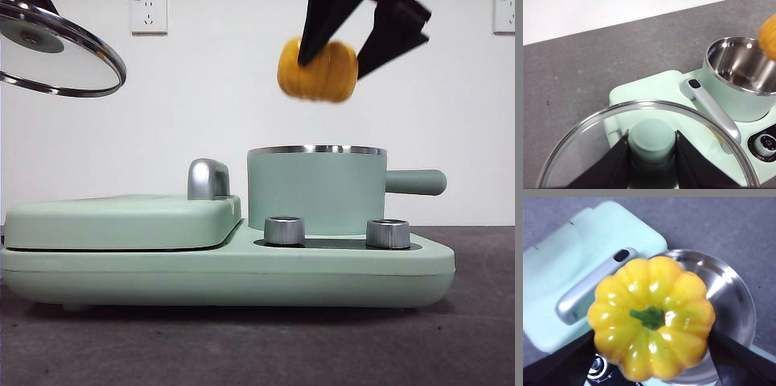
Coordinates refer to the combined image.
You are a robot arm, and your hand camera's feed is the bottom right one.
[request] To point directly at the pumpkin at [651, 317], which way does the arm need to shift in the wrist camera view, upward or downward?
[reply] up
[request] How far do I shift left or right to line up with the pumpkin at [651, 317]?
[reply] left by 0.002 meters
